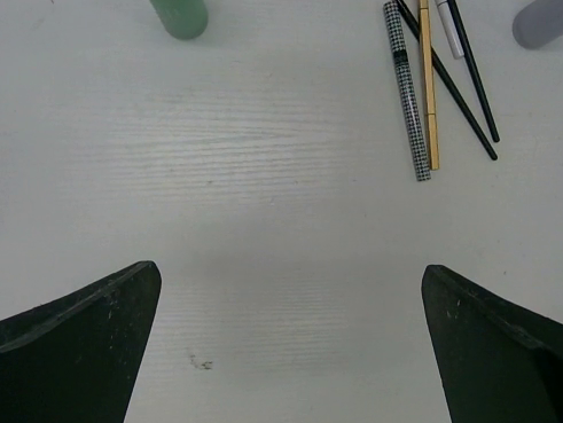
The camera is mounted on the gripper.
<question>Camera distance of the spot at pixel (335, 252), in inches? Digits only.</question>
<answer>12.7</answer>
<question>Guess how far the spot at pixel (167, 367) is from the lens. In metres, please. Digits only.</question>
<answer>0.317</answer>
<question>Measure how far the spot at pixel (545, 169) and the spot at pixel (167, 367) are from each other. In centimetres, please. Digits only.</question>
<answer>31.5</answer>
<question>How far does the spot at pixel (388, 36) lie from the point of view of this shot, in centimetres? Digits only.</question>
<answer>31.8</answer>
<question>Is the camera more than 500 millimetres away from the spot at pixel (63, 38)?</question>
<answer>no</answer>
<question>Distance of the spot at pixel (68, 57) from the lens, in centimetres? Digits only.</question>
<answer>30.6</answer>
